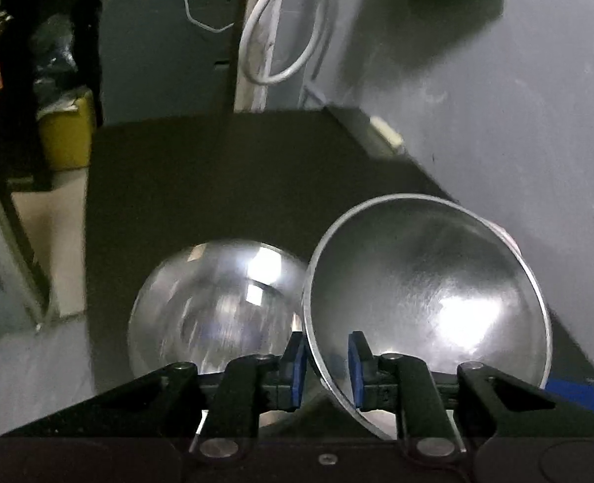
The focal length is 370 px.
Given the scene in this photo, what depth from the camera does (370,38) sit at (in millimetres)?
587

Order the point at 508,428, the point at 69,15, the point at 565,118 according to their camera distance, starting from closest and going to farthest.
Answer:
1. the point at 508,428
2. the point at 565,118
3. the point at 69,15

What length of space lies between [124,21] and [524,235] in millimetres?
1118

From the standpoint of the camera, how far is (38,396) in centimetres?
82.0

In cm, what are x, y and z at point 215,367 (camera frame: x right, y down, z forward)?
(-6.1, 9.2, 25.6)

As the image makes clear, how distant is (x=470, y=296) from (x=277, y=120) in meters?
0.471

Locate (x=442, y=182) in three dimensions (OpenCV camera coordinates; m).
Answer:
(0.214, -0.089, 0.512)

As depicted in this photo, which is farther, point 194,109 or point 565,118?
point 194,109

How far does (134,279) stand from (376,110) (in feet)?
1.637

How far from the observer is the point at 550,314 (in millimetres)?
362

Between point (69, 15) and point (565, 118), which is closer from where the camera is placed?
point (565, 118)

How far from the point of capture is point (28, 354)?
0.901 meters

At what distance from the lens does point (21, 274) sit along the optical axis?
2.806ft

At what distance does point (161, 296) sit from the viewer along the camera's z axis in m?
0.272

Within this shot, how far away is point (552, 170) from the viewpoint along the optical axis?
1.134 ft

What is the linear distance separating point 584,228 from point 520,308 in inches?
10.23

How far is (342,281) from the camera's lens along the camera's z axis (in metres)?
0.167
